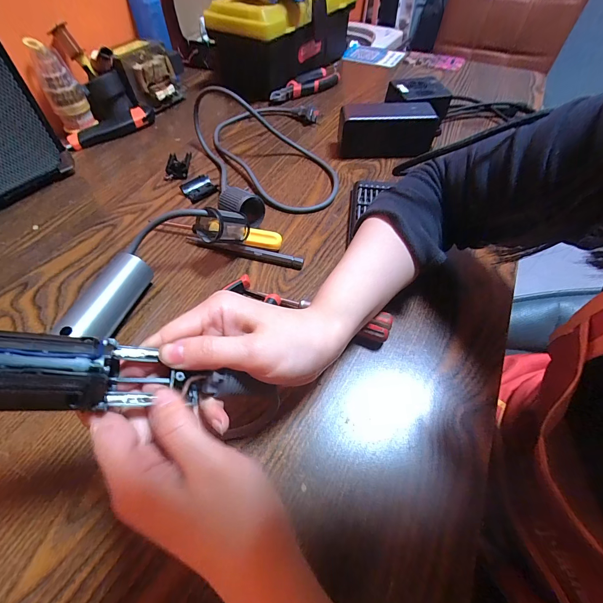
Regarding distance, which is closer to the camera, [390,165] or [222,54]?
[390,165]

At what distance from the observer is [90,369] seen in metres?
0.136

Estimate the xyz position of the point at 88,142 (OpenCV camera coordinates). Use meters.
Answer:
(-0.324, -0.239, 0.471)

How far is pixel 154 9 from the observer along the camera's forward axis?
0.540 meters

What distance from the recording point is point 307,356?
18.5cm

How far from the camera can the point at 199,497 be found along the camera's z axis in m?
0.128

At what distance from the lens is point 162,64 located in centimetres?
51.8

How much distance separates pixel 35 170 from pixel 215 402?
427mm

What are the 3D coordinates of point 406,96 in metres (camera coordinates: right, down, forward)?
(0.153, -0.300, 0.478)

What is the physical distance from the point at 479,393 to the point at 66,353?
284 mm

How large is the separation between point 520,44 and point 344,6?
2.344 ft

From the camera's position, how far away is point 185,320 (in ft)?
0.575

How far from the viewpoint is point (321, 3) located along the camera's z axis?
0.533 m

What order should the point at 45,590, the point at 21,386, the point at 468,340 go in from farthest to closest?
the point at 468,340 > the point at 45,590 > the point at 21,386

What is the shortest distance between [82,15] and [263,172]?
2.804 feet

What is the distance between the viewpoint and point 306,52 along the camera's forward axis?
0.587 metres

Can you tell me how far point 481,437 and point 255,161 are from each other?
434 mm

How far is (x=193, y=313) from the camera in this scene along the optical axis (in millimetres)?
180

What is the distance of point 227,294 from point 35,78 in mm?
526

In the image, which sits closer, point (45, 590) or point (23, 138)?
point (45, 590)

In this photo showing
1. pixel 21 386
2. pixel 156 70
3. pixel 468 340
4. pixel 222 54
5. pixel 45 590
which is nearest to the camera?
pixel 21 386

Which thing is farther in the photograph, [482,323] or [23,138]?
[23,138]

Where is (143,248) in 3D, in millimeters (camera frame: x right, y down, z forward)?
(-183, -59, 354)
